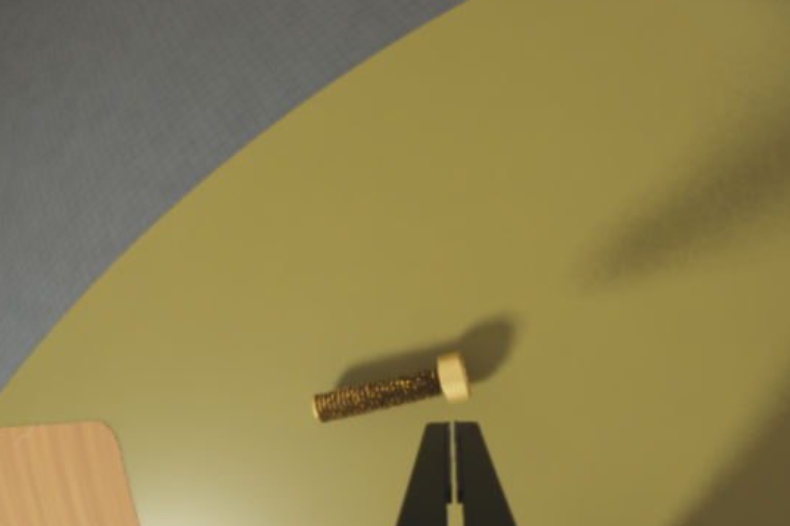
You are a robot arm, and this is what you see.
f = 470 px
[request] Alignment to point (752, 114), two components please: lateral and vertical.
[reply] Right by 12.9 centimeters / up by 8.1 centimeters
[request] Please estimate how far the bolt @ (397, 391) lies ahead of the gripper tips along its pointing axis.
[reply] 3.1 centimeters
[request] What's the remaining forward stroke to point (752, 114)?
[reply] 8.2 centimeters
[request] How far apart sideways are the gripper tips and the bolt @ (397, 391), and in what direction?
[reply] Left by 1.6 centimeters
